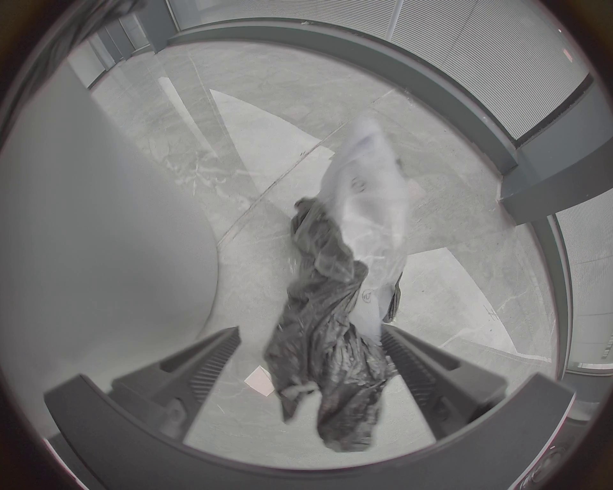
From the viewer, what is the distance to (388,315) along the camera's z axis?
14.2 cm
